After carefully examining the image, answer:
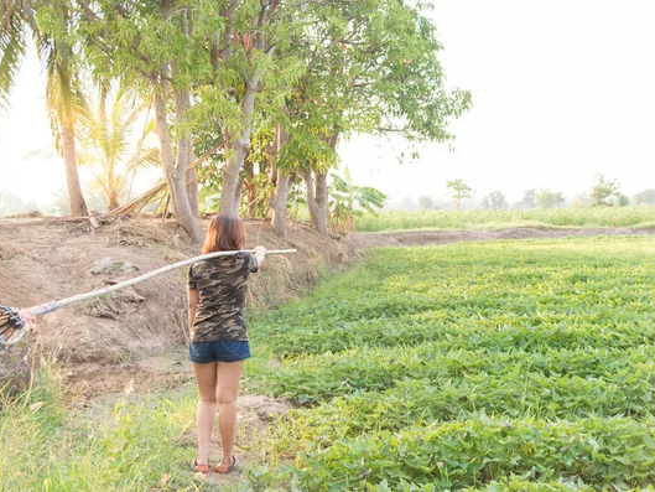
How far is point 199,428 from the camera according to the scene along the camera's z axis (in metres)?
4.46

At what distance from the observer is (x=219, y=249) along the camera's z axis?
4639 mm

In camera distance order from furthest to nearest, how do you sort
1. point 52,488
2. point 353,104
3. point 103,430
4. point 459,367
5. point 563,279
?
point 353,104 > point 563,279 > point 459,367 > point 103,430 > point 52,488

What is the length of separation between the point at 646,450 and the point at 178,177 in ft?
31.6

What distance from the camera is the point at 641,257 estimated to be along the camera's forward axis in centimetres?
1650

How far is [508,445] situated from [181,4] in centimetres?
921

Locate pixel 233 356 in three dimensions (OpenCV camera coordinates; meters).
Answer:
(-0.69, 0.80, 4.46)

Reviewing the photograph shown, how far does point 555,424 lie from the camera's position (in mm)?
4163

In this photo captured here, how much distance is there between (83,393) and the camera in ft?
20.5

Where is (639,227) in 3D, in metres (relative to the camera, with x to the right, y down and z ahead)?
(17.33, -1.03, 34.16)

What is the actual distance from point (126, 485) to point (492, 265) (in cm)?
1332

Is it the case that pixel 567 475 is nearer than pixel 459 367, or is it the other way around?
pixel 567 475

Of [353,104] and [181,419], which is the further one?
[353,104]

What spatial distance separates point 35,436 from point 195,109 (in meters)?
6.92

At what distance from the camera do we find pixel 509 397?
16.7 ft

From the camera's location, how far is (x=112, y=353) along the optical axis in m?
7.53

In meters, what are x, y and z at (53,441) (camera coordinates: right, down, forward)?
(-2.07, 1.48, 4.61)

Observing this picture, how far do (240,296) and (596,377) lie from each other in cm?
351

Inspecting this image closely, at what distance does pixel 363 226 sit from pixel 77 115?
2056 centimetres

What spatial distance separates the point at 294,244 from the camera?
16.0m

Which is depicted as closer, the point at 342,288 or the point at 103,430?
the point at 103,430

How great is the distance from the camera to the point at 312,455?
4175 millimetres

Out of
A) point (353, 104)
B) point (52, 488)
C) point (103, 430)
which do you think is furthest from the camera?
point (353, 104)
